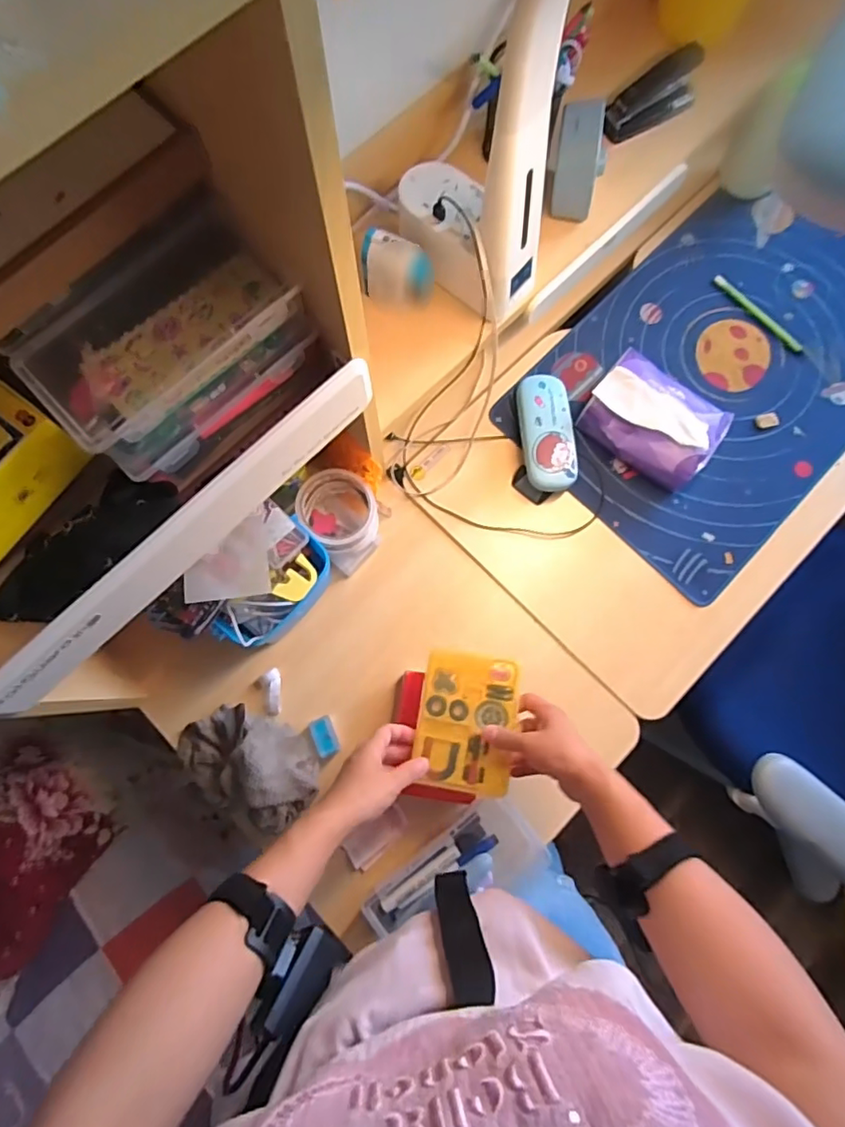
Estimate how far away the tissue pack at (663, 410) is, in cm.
70.9
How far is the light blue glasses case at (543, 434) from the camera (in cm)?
71.9
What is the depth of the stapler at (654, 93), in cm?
69.7
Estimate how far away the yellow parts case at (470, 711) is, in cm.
59.2
